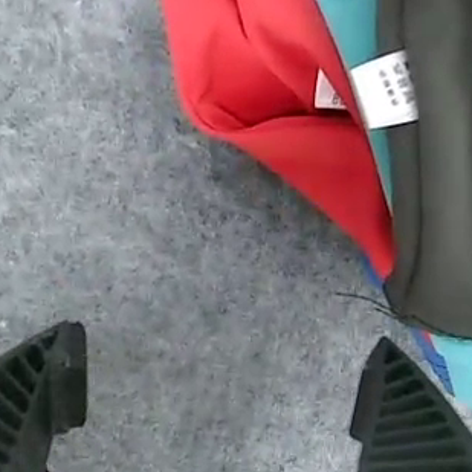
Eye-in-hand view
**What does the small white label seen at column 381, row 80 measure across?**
0.012 m

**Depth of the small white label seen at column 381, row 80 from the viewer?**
0.150 m

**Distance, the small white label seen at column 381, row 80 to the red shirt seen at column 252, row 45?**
0.047 m

